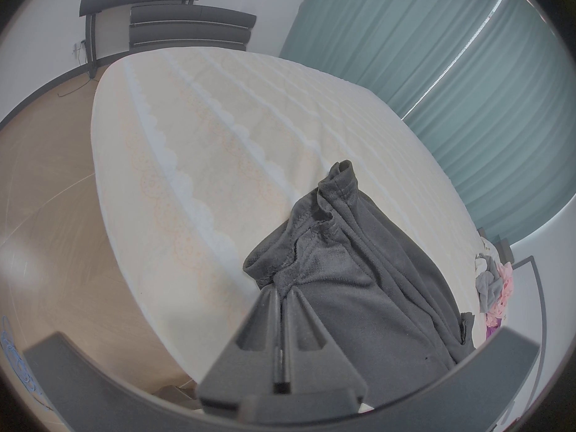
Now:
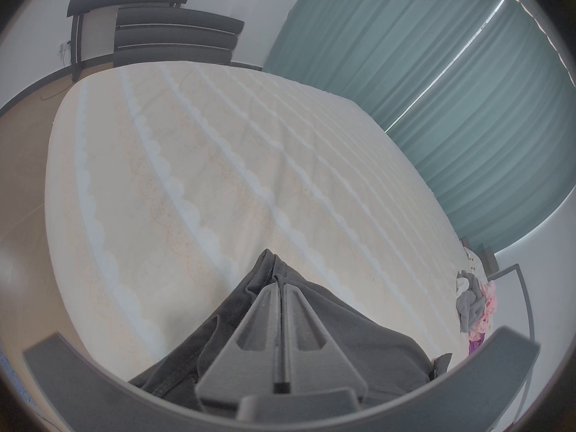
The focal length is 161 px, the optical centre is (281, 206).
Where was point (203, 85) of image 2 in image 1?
[241, 65]
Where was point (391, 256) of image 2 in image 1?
[417, 216]
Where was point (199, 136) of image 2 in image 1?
[251, 100]
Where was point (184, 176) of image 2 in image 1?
[247, 125]
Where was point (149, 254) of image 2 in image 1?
[224, 175]
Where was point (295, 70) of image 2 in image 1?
[309, 62]
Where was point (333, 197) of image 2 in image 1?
[364, 159]
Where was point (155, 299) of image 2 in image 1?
[229, 212]
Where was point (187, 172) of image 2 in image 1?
[248, 122]
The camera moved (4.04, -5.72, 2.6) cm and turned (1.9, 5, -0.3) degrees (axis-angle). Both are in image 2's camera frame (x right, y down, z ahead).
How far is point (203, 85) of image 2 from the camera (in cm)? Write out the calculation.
Match in image 1: (241, 65)
Lens distortion: too large to triangulate
Depth ≈ 23.8 cm
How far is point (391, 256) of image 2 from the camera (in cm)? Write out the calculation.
Match in image 1: (417, 216)
Lens distortion: too large to triangulate
Depth ≈ 23.3 cm
